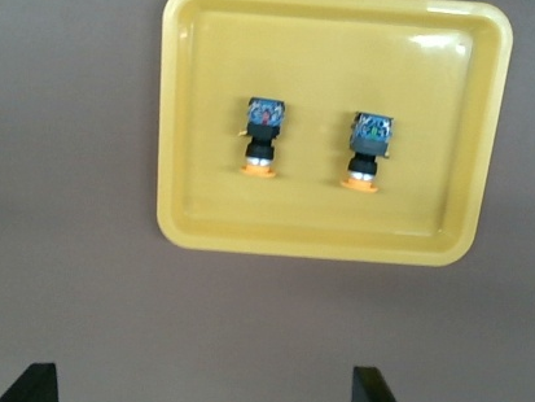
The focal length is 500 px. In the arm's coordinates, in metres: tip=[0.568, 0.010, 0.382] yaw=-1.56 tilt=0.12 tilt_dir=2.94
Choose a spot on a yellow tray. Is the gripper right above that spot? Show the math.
Yellow tray: pixel (422, 62)
Going straight down, the gripper lands at: (238, 169)
Offset right in the image ≈ 0.188 m
Offset up in the image ≈ 0.110 m
Image right, in the arm's axes = (cos(yaw), sin(yaw)) = (cos(-1.56), sin(-1.56)) = (0.011, -1.000)
Image up, in the arm's axes = (-sin(yaw), cos(yaw)) = (1.000, 0.011)
Move = offset right × image right + offset up × image up = 0.188 × (0.011, -1.000) + 0.110 × (1.000, 0.011) = (0.112, -0.187) m
New position = tip + move = (0.568, 0.010) + (0.112, -0.187) = (0.680, -0.177) m
Distance to move = √(0.112² + (-0.187)²) = 0.218 m
Lined up (within 0.02 m)? 0.218 ≥ 0.02, so no
